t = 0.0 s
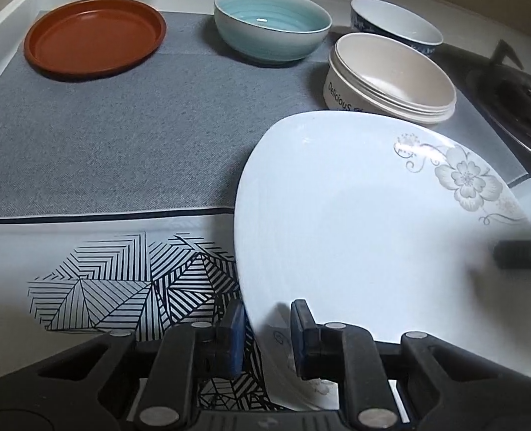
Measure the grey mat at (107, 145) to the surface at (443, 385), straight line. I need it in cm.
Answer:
Approximately 25.5 centimeters.
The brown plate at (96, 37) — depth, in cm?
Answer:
That's 32.8 centimeters.
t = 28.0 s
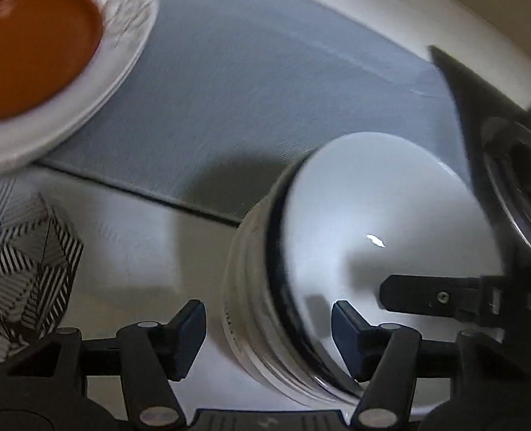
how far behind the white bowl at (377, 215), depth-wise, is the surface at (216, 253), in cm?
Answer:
Around 3.5 centimeters, I think.
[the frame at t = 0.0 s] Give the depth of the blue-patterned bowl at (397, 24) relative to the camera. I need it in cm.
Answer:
Depth: 40.5 centimeters.
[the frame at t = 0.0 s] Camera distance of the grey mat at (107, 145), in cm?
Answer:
About 25.1 centimeters.
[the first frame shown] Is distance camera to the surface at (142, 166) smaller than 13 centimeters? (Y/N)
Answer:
N
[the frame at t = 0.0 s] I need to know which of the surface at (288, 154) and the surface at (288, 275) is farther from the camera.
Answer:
The surface at (288, 154), by depth.
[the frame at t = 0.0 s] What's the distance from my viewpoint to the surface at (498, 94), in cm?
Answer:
It's 40.5 centimeters away.
